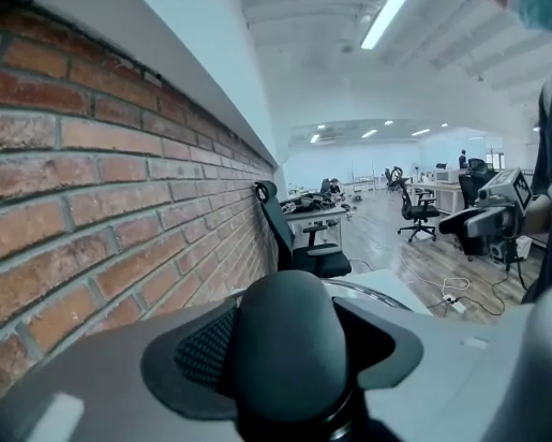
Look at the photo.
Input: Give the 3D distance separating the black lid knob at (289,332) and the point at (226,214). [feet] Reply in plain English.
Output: The distance of the black lid knob at (289,332) from the point at (226,214) is about 2.1 feet.
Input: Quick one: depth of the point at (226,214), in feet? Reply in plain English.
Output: The point at (226,214) sits 2.2 feet from the camera.
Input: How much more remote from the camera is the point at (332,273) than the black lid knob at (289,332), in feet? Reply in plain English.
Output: Depth-wise, the point at (332,273) exceeds the black lid knob at (289,332) by 3.4 feet.
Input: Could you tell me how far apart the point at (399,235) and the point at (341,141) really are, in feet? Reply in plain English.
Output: Between the point at (399,235) and the point at (341,141), the distance is 14.2 feet.
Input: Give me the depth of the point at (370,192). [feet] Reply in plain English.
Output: The range from the camera to the point at (370,192) is 16.8 feet.
